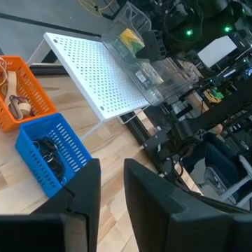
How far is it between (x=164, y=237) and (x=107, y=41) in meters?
0.63

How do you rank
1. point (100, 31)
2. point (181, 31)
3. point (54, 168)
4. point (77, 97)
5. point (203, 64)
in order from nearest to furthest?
1. point (54, 168)
2. point (181, 31)
3. point (77, 97)
4. point (203, 64)
5. point (100, 31)

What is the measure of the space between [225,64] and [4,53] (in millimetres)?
1843

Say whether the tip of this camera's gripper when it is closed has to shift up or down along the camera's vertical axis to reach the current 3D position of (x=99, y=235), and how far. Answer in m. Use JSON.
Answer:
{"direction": "down", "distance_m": 0.194}

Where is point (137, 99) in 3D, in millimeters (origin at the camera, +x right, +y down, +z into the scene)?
(27, -67, 593)

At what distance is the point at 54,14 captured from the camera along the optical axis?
2.98m

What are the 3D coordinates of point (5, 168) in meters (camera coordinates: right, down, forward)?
(-0.207, 0.073, 0.363)

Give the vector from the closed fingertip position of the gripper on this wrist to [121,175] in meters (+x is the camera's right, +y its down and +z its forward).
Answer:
(-0.008, 0.110, 0.491)

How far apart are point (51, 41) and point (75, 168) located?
26.6 centimetres

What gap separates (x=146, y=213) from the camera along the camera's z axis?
0.08 m

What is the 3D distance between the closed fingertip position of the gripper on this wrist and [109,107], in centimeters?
35.9

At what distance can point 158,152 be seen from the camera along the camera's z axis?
752 mm

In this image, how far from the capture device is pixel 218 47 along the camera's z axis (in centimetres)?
194.5

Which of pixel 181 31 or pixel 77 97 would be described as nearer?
pixel 181 31

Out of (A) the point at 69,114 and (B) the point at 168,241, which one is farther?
(A) the point at 69,114

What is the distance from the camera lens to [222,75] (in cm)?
201.3

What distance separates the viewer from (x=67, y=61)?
17.49 inches

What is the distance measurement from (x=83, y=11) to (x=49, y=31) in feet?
5.16

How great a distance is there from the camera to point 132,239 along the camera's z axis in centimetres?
49.9

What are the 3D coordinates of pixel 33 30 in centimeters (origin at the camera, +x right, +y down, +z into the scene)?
(-101.7, -105.3, 237.3)

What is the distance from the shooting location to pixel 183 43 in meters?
0.45

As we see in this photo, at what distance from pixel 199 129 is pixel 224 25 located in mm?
324

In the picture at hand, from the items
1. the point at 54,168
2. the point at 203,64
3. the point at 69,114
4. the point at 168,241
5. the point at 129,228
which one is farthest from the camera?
the point at 203,64

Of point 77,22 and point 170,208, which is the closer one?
point 170,208

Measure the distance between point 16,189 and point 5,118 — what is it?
0.412 feet

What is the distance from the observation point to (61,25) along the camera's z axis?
2946 mm

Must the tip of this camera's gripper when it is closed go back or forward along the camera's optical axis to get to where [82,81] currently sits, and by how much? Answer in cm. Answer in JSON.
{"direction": "forward", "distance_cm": 33.5}
